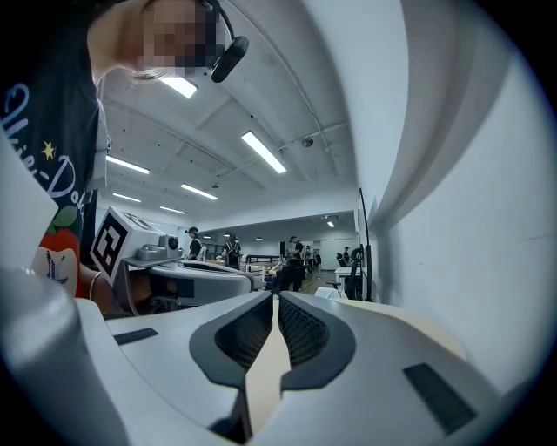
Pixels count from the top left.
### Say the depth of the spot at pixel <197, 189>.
341 centimeters.

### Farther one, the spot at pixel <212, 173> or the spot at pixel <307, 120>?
The spot at pixel <212, 173>.

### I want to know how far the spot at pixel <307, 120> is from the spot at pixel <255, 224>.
330 centimeters.

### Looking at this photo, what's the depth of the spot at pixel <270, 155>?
224 centimeters.

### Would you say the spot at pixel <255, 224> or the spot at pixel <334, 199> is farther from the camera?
The spot at pixel <255, 224>.

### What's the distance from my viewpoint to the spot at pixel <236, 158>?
303 centimeters.

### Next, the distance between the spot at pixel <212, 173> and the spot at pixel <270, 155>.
244 centimeters.

